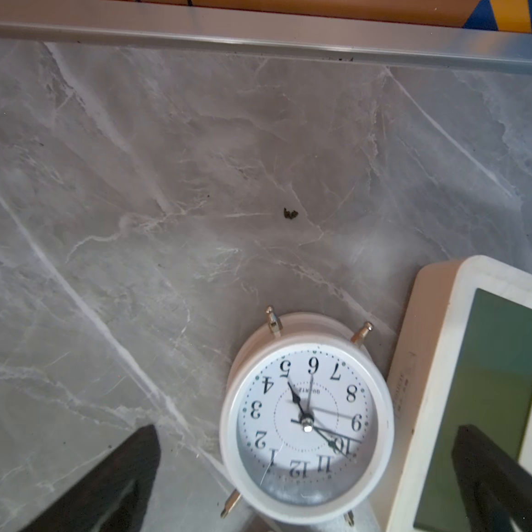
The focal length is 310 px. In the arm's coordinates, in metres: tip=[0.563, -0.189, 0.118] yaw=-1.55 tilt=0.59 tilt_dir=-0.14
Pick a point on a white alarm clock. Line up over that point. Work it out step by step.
White alarm clock: at (306, 418)
Going straight down, the gripper lands at: (298, 394)
Gap right in the image ≈ 0.004 m
Gap up in the image ≈ -0.011 m
Image right, in the arm's axes = (cos(yaw), sin(yaw)) = (cos(-1.55), sin(-1.55)) = (0.021, -1.000)
Image up, in the arm's axes = (-sin(yaw), cos(yaw)) = (1.000, 0.021)
Move = gap right × image right + gap up × image up = 0.004 × (0.021, -1.000) + (-0.011) × (1.000, 0.021) = (-0.011, -0.004) m
New position = tip + move = (0.563, -0.189) + (-0.011, -0.004) = (0.552, -0.193) m
Length of the move = √((-0.011)² + (-0.004)²) = 0.012 m
Already lined up (within 0.02 m)? 0.012 < 0.02, so yes
